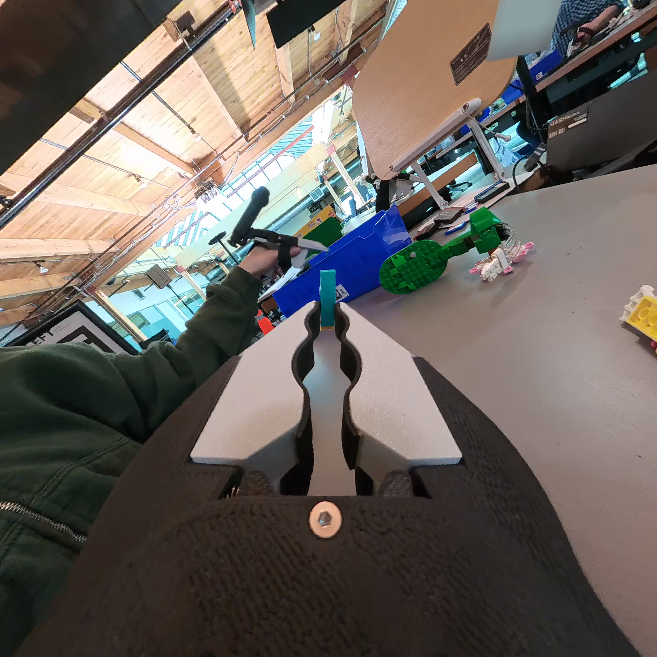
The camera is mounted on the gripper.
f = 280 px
Q: Next, the distance between the spot at x=205, y=22 and the spot at x=569, y=270. In centimeters, please.
A: Approximately 416.5 cm.
Q: How far away from the viewer does the spot at x=33, y=484 sit, in centimeters?
A: Approximately 20.6 cm.
Q: Which has the lower depth value, the spot at x=410, y=121 or the spot at x=134, y=144?
A: The spot at x=410, y=121.
Q: Would you say the spot at x=205, y=22 is behind the spot at x=569, y=270, depth-wise, from the camera's view? Return a boolean.
A: True
